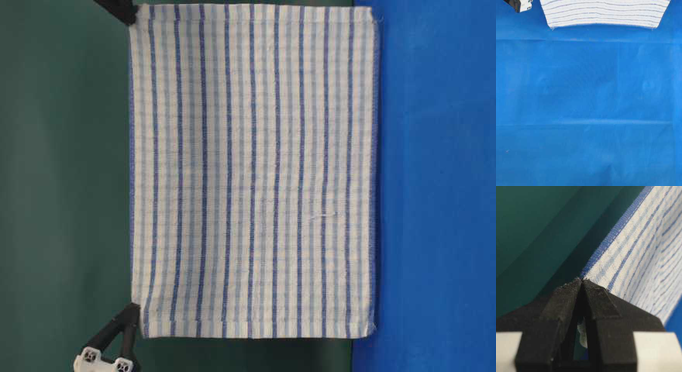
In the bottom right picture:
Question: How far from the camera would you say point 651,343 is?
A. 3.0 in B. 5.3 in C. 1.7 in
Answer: A.

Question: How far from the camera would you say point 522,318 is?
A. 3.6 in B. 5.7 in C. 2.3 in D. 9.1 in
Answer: A.

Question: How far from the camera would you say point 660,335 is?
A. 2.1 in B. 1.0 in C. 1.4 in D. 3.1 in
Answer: D.

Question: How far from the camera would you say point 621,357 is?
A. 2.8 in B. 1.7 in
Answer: A.

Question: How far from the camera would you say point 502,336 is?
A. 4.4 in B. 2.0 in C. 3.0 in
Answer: C.

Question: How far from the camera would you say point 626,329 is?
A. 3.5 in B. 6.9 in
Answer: A.

